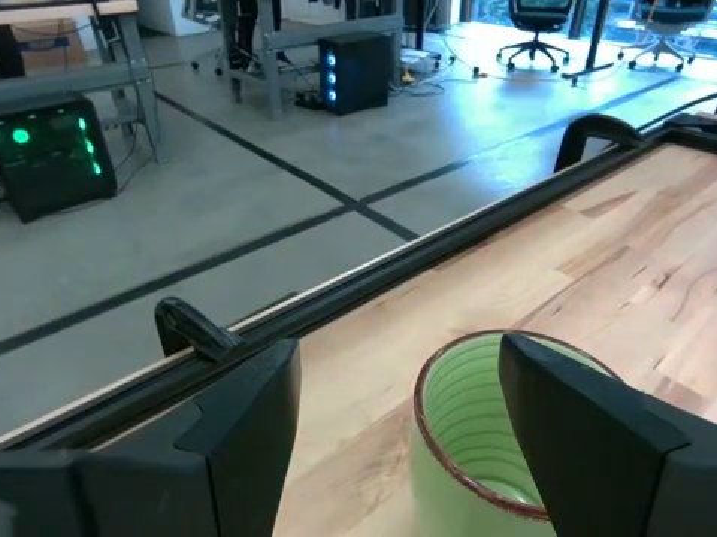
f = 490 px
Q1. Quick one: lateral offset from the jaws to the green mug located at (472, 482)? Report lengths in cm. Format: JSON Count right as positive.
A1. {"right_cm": 3.0}

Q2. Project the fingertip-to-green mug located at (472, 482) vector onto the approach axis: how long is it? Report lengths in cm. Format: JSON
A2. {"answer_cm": 3.3}

